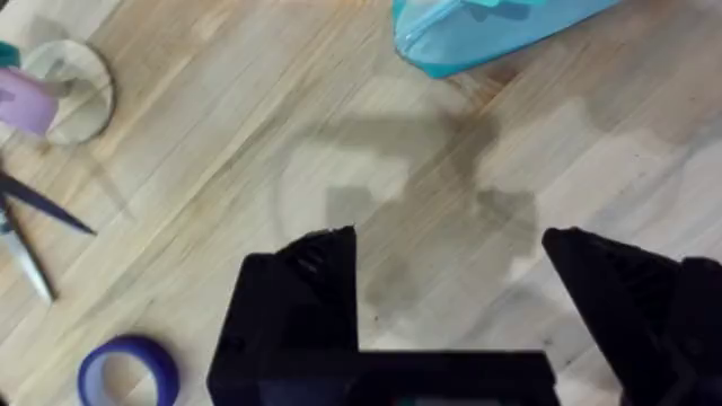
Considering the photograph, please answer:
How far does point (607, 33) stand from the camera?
0.35 metres

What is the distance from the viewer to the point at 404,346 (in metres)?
0.40

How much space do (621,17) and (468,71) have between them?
5.15 inches

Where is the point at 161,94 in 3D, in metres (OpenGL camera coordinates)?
(-0.191, 0.110, -0.401)

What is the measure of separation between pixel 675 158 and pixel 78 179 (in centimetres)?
56.5

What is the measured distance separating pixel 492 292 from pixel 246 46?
32.6cm

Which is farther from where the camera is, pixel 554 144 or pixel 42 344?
pixel 42 344

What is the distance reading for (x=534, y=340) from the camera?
0.39m

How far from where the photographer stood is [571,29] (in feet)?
1.15

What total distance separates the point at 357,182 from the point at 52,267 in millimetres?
338

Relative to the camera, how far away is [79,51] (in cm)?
39.8

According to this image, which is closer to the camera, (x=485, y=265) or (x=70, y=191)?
(x=485, y=265)

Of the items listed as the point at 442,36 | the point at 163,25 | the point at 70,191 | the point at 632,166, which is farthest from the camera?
the point at 70,191

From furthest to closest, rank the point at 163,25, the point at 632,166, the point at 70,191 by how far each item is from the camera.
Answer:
the point at 70,191 > the point at 163,25 > the point at 632,166

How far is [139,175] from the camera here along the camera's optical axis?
413 mm

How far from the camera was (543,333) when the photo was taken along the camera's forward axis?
1.261ft

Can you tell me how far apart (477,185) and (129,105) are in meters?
0.35

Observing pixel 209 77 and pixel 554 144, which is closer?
pixel 554 144

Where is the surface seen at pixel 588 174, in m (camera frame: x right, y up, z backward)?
(0.204, 0.029, -0.364)

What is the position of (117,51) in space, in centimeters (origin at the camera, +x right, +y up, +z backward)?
(-23.4, 15.2, -40.1)

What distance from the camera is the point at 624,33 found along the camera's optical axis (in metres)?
0.35

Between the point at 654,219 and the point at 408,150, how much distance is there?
22.4 centimetres

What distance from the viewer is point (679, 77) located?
0.35 m
